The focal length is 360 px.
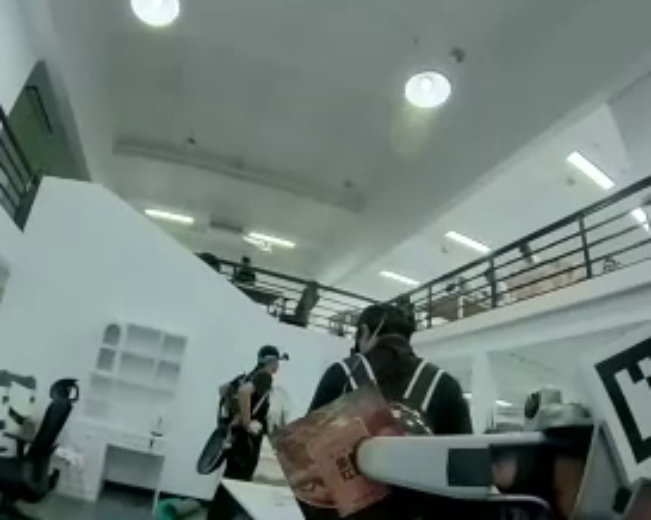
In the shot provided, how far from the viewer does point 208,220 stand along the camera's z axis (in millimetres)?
9041

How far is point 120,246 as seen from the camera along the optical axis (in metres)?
4.11

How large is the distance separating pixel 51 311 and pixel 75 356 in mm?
651

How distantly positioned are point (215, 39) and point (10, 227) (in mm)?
3798

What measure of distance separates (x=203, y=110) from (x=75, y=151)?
241.0cm

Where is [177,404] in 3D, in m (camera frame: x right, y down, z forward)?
(-1.651, 1.644, 3.685)

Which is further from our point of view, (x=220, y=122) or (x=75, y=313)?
(x=220, y=122)

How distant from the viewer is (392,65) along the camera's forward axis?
535.1 centimetres

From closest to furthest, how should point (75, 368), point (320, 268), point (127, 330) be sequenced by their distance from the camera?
point (75, 368) → point (127, 330) → point (320, 268)

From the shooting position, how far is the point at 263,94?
5.84m

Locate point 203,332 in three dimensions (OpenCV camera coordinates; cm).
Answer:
(-146.7, 86.8, 422.3)

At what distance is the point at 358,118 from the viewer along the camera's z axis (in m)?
6.25

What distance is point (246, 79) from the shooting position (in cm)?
558.5

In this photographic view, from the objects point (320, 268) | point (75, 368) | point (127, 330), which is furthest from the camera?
point (320, 268)

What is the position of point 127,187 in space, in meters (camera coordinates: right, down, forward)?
(-4.472, -1.929, 7.801)

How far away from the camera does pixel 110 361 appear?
11.447ft

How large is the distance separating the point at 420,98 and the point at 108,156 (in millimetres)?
5775

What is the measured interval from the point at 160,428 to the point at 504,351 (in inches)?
175.97

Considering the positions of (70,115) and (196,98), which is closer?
(70,115)

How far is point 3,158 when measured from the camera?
3.64 meters

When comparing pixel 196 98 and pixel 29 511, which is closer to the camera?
pixel 29 511

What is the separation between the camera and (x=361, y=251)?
9.82 metres

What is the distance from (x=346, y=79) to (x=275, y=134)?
65.07 inches
